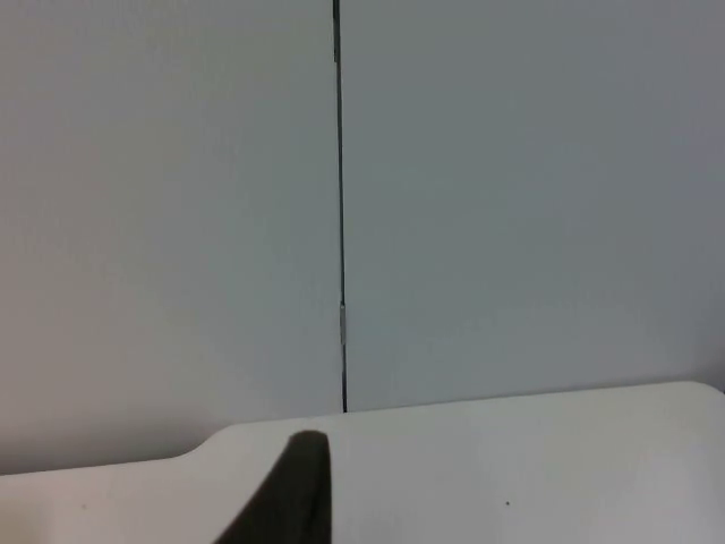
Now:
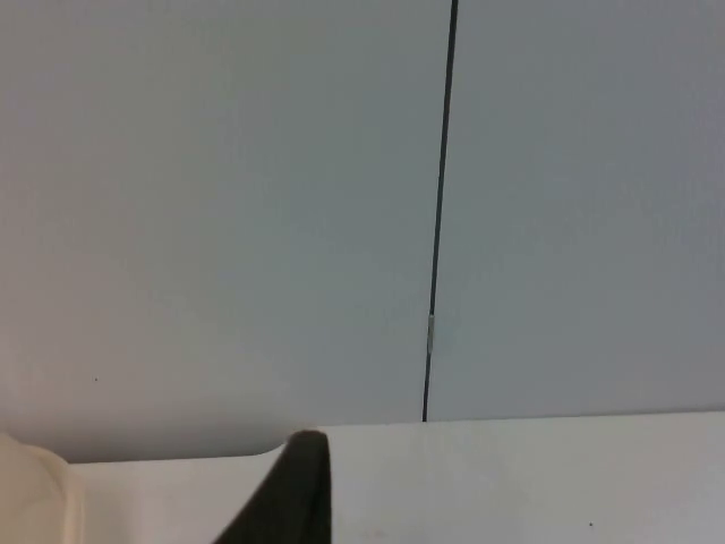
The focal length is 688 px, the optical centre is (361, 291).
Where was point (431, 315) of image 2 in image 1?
[342, 306]
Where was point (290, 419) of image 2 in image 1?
[208, 418]
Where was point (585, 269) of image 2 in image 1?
[487, 254]
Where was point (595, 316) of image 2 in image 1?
[501, 300]
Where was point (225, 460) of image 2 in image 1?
[142, 464]
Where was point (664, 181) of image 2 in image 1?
[555, 167]
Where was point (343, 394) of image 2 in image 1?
[261, 390]
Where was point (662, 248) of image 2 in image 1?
[558, 232]
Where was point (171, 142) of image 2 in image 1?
[54, 141]
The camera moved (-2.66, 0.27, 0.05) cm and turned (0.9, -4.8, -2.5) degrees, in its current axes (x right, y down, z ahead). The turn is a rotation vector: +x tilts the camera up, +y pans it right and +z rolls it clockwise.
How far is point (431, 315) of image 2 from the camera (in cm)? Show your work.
In image 1: (342, 306)
Lens distortion: small
Without the rotation = (342, 306) rotated by (-0.9, 4.8, 2.5) degrees = (399, 317)
Shift in x = 399 − 431 = -32 px
Pixels from centre = 399 − 361 = 38 px
Depth = (focal length × move right − pixels from centre × move ahead) ÷ shift = (688 × (-2.66) − 38 × 0.05) ÷ (-32) = (-1830.08 − 1.9) ÷ (-32) = -1831.98 ÷ (-32) = 57.2 cm
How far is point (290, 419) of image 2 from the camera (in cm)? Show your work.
In image 1: (208, 418)
Lens distortion: small
Without the rotation = (208, 418) rotated by (-0.9, 4.8, 2.5) degrees = (262, 422)
Shift in x = 262 − 290 = -28 px
Pixels from centre = 262 − 361 = -99 px
Depth = (focal length × move right − pixels from centre × move ahead) ÷ shift = (688 × (-2.66) − (-99) × 0.05) ÷ (-28) = (-1830.08 − (-4.95)) ÷ (-28) = -1825.13 ÷ (-28) = 65.2 cm
